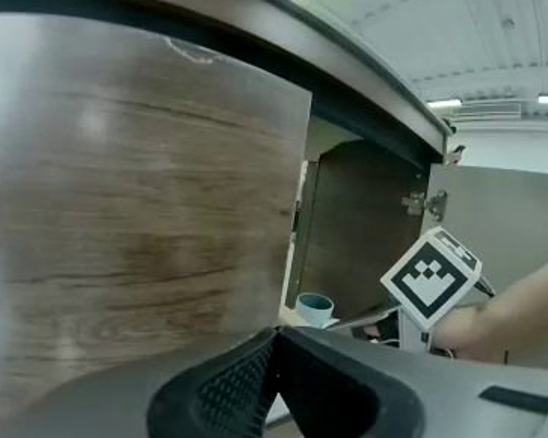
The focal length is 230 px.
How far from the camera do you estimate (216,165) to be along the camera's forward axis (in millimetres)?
182

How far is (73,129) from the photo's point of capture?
0.395 ft

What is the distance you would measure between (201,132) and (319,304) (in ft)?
1.54

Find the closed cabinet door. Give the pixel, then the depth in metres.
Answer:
(85,215), 0.135 metres

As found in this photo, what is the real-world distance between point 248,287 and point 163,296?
0.08 metres

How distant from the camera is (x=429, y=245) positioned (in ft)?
0.61

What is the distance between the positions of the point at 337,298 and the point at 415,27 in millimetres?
3398

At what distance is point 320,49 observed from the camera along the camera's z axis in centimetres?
21.1

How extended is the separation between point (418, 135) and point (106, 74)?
1.408 feet

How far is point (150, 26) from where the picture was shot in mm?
137

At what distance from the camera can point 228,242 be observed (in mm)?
200

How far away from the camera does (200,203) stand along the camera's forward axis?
0.18m

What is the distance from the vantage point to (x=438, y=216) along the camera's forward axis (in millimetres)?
401

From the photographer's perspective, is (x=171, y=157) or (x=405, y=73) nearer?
(x=171, y=157)

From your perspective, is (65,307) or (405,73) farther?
(405,73)

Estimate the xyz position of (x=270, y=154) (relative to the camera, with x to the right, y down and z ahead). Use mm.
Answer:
(-3, -60, 208)

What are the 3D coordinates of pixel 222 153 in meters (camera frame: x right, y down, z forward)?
(-0.043, -0.055, 0.183)

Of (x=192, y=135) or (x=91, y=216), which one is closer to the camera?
(x=91, y=216)
